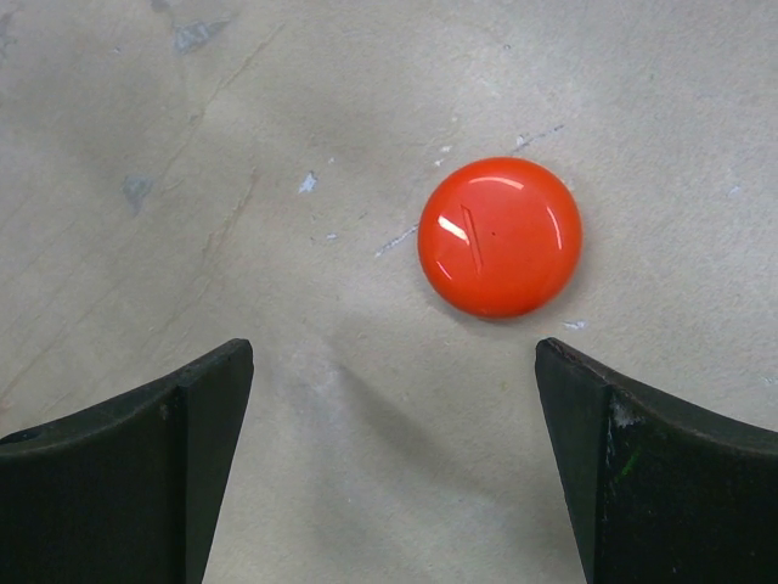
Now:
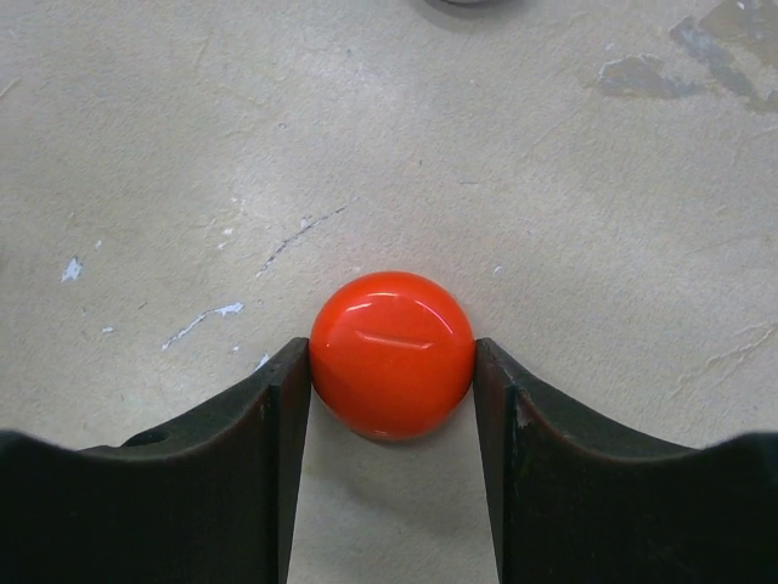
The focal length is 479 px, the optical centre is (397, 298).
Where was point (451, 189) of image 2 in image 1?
[685, 103]
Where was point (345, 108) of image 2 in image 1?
[573, 26]
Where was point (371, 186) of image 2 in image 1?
[594, 103]
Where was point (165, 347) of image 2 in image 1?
[379, 254]
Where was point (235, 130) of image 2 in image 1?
[460, 54]
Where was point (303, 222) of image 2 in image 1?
[519, 139]
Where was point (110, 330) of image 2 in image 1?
[333, 237]
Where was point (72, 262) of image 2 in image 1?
[308, 176]
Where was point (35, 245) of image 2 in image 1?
[281, 161]
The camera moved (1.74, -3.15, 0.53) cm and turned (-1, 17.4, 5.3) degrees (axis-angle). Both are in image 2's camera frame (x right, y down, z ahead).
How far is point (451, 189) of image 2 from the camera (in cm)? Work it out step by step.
Same point in image 1: (685, 103)
Lens distortion: small
Without the rotation = (685, 103) rotated by (1, -17.4, -5.3) degrees = (498, 99)
Disparity in y = 99 - 189 = -90 px
Pixels from centre = 99 - 298 = -199 px
Depth = (focal length * move down - pixels from centre * move ahead) / disparity = (479 * (-3.15) - (-199) * 0.53) / (-90) = (-1508.85 - (-105.47)) / (-90) = -1403.38 / (-90) = 15.6 cm
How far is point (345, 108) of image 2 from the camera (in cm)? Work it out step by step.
Same point in image 1: (573, 26)
Lens distortion: small
Without the rotation = (573, 26) rotated by (1, -17.4, -5.3) degrees = (397, 22)
Disparity in y = 22 - 108 = -86 px
Pixels from centre = 22 - 298 = -276 px
Depth = (focal length * move down - pixels from centre * move ahead) / disparity = (479 * (-3.15) - (-276) * 0.53) / (-86) = (-1508.85 - (-146.28)) / (-86) = -1362.57 / (-86) = 15.8 cm
